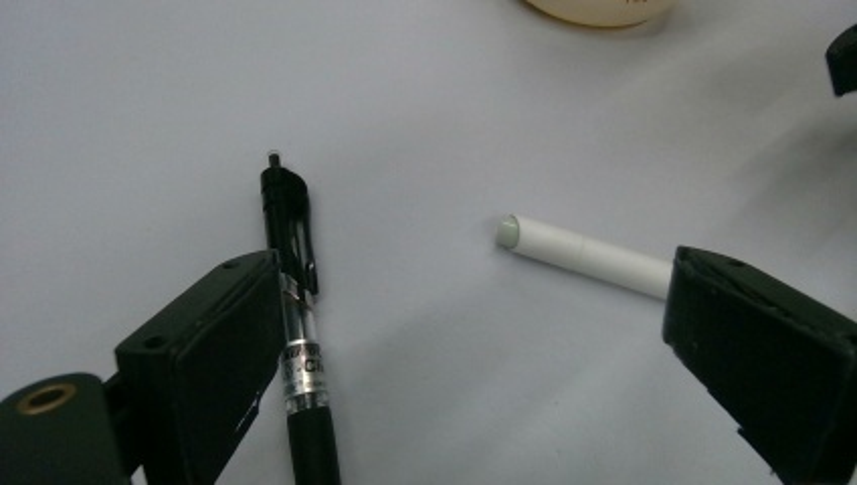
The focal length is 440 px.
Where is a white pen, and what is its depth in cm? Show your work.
Position in the image: (534, 239)
Edges: (579, 271), (590, 236)
Apparent size = √((590 − 579)² + (271 − 236)²) = 37 px
Physical size ≈ 1.3 cm
Distance = focal length × physical size ÷ apparent size = 440 × 1.3 ÷ 37 = 15.5 cm
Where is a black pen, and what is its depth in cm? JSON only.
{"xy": [314, 459], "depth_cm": 11.4}
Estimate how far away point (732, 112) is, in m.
0.201
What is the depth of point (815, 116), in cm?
20.2
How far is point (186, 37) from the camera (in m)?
0.207
